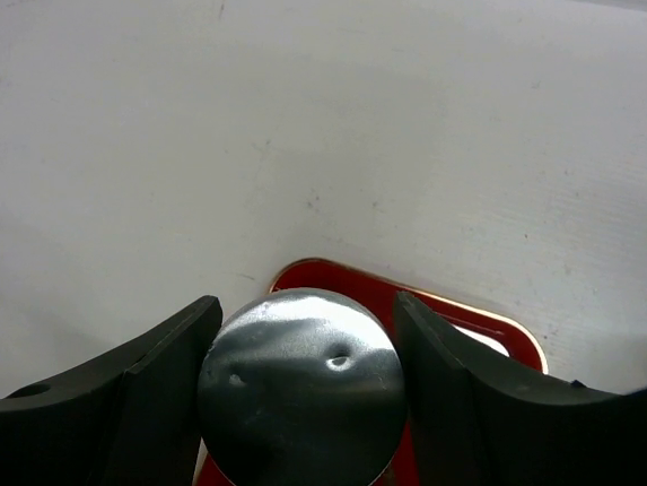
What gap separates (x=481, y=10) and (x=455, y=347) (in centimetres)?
33.4

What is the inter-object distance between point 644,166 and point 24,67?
19.26 inches

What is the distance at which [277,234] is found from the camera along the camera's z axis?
307mm

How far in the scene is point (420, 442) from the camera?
0.114 m

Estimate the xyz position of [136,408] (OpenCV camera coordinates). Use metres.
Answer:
(-0.035, 0.031, 0.083)

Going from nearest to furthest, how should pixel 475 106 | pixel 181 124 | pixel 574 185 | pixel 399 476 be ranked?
pixel 399 476
pixel 574 185
pixel 475 106
pixel 181 124

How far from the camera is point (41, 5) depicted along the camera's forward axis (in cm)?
39.8

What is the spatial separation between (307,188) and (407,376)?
0.206 m

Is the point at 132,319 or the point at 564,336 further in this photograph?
the point at 132,319

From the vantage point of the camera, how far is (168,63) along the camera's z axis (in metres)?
0.362

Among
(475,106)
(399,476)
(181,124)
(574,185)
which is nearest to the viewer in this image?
(399,476)

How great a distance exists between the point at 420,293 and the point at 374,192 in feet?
0.260

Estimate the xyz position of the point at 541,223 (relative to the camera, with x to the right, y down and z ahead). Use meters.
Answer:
(0.142, -0.013, 0.290)

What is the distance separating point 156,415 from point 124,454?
0.015 meters

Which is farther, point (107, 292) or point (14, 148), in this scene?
point (14, 148)

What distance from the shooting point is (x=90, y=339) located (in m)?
0.300

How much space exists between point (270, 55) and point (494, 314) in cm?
25.5

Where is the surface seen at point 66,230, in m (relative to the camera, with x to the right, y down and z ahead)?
(-0.191, -0.010, 0.327)

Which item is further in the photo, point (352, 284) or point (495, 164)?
point (495, 164)

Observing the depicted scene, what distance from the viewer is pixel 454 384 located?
8.3 cm

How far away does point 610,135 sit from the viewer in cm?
30.2

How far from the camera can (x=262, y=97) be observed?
1.120ft

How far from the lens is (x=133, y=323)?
11.80 inches
